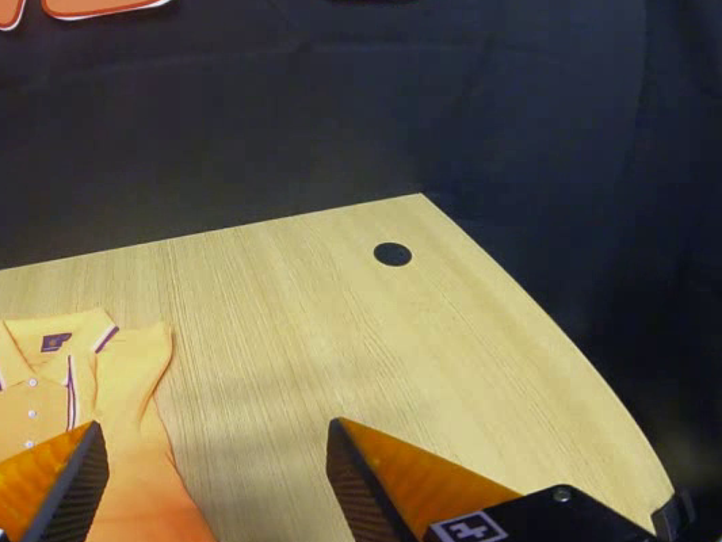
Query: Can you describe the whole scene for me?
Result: A light wood-grain table with a round black spot near its far corner stands in front of dark fabric-like material. A yellow-orange polo-style shirt with white buttons lies at the left, partly out of view. Orange and black gripper fingers reach in from the bottom, and parts of orange shapes with white edges show at the top left.
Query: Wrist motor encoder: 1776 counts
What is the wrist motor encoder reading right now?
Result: 1776 counts
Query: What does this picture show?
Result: A robot gripper's view of a light wooden table with a yellow-orange collared shirt lying on it, against a dark backdrop.
Query: between pixel x=374, y=172 and the table at x=310, y=319 which is further from camera
Tell me briefly.
Result: Pixel x=374, y=172 is farther.
Query: Is pixel x=161, y=252 out past 90 cm from the camera? Return a boolean.
Result: false
